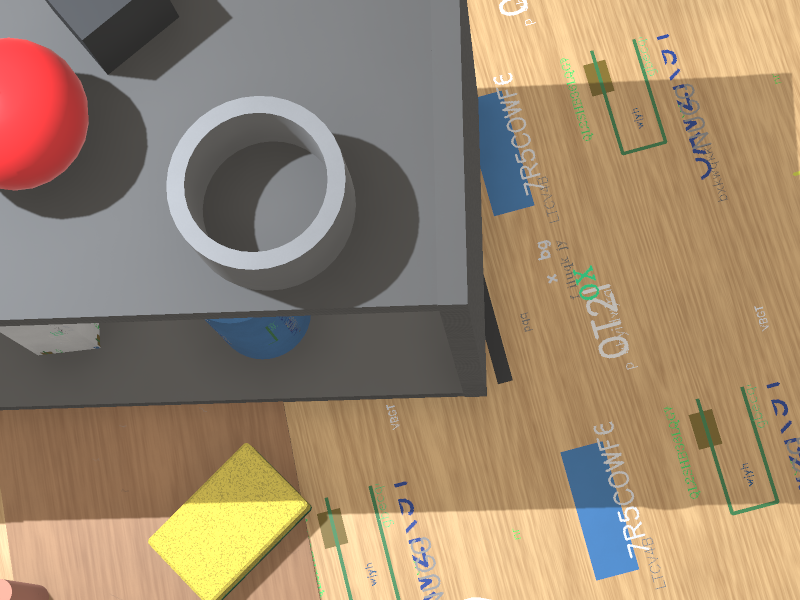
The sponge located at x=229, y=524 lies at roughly 1133 mm from the camera.
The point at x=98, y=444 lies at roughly 1180 mm from the camera.
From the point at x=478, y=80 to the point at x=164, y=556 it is 422 mm.
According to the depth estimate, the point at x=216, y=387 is 1168 mm from the camera.
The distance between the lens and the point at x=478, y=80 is 1220 mm.
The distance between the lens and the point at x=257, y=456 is 1142 mm.
